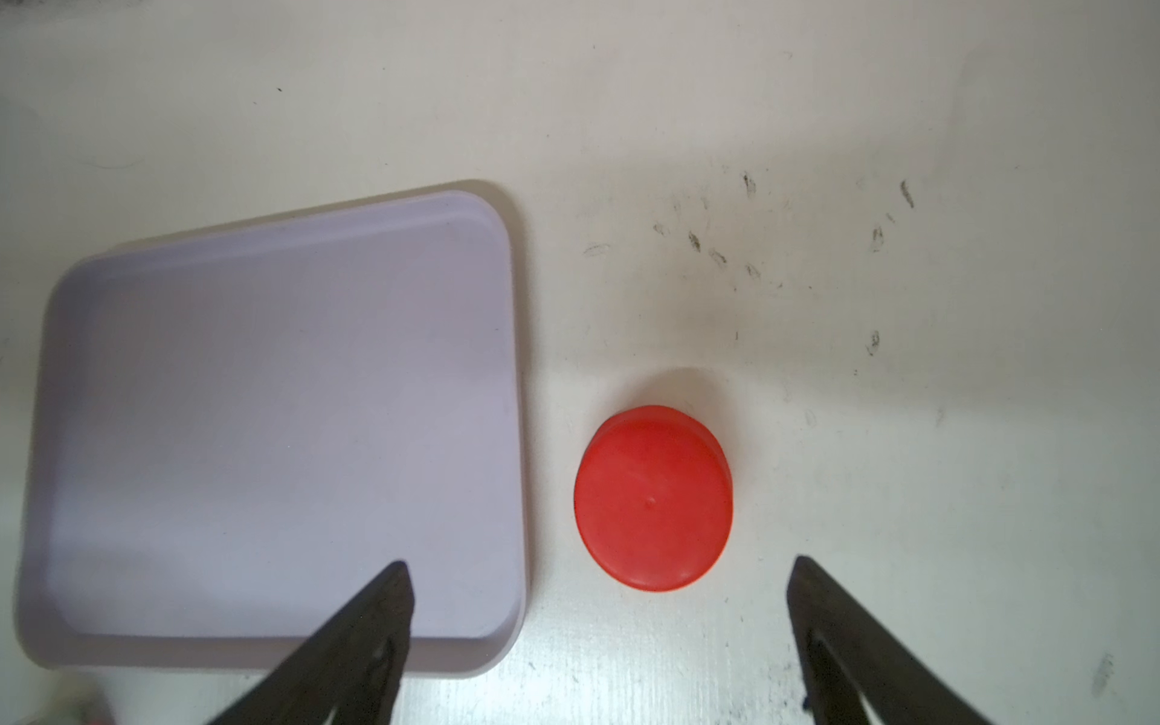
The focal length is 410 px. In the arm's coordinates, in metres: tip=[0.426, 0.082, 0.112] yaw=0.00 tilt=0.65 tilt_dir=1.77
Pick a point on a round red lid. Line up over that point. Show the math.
Round red lid: pixel (654, 499)
Spot straight below the gripper: (619, 520)
Gap right in the picture: about 0.014 m
Gap up in the picture: about 0.007 m
Picture right, in the arm's axes = (cos(yaw), sin(yaw)) = (cos(0.00), sin(0.00)) = (1.000, 0.000)
Picture up, in the arm's axes = (-sin(yaw), cos(yaw)) = (0.000, 1.000)
Move = gap right * picture right + gap up * picture up = 0.014 * (1.000, 0.000) + 0.007 * (0.000, 1.000) = (0.014, 0.007) m
New position = tip + move = (0.426, 0.082) + (0.014, 0.007) = (0.440, 0.089) m
Distance to move = sqrt(0.014^2 + 0.007^2) = 0.016 m
Lined up before moving (within 0.02 m)? 0.016 < 0.02, so yes
